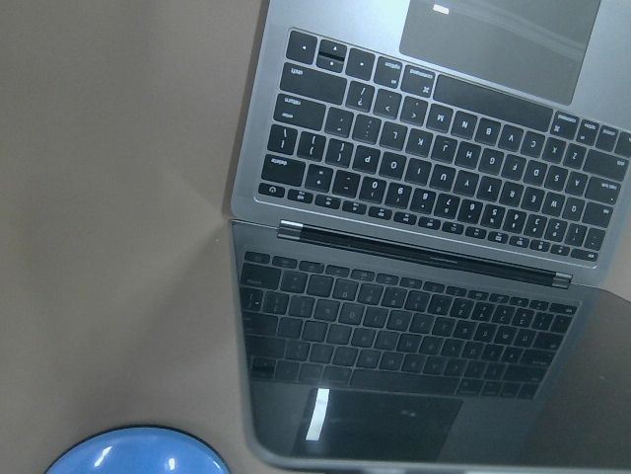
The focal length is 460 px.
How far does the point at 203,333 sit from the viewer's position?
0.312 metres

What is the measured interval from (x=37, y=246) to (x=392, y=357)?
0.230 m

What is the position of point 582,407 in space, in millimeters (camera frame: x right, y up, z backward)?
(92, -58, -157)

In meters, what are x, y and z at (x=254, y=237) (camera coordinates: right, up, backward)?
(-0.036, 0.001, -0.266)

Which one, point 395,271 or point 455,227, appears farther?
point 455,227

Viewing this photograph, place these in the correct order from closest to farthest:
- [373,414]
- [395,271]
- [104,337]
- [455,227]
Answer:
1. [373,414]
2. [395,271]
3. [104,337]
4. [455,227]

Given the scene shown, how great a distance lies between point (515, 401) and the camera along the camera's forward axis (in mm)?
151

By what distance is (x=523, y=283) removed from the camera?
31.8cm

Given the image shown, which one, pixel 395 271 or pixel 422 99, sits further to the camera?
pixel 422 99

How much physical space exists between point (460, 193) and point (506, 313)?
106mm

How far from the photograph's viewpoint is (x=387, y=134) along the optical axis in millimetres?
300

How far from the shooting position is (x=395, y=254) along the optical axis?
1.026ft

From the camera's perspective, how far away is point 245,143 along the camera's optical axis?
0.282m

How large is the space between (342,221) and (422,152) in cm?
7.1

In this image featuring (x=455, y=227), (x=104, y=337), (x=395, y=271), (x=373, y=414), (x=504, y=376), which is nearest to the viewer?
(x=373, y=414)

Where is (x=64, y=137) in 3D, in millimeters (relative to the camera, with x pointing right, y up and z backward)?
(-147, 59, -267)

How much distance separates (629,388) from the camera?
7.20 inches

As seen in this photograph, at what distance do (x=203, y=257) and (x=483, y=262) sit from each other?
0.201 m

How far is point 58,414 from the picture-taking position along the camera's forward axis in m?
0.302

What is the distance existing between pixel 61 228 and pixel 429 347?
0.227 m

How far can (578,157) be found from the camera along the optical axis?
0.336 meters

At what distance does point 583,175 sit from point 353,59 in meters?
0.195

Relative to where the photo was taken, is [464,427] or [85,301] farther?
[85,301]
